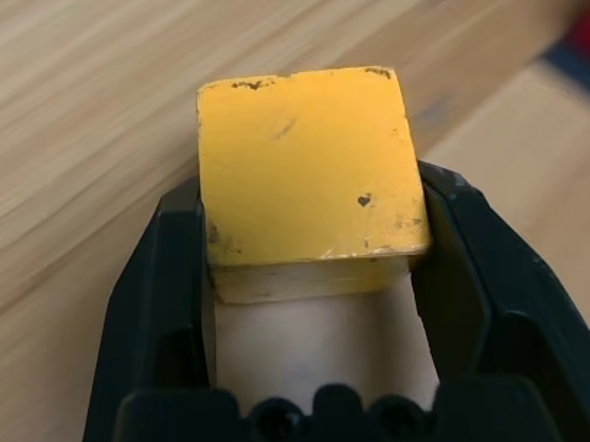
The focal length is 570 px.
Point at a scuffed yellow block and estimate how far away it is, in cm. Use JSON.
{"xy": [310, 170], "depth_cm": 10.8}
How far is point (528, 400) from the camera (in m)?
0.060
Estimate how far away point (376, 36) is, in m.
0.191
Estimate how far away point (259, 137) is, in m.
0.111
